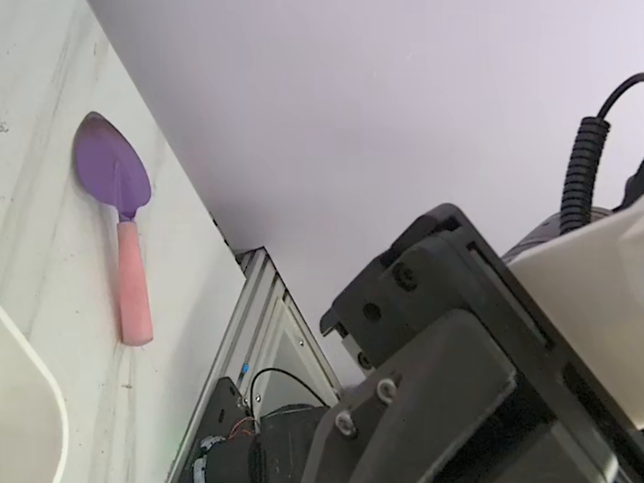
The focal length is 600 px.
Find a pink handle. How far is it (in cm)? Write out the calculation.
Location: (131, 268)
Edges: (126, 220), (138, 345)
Span in the image = sqrt((138 - 126)**2 + (345 - 220)**2) = 126 px
Actual span ~ 10.5 cm
Depth = focal length * actual span / span in the image = 600 * 10.5 / 126 = 50.0 cm
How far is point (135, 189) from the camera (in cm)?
56.3
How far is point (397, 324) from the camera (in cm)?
17.6
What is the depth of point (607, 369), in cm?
15.8
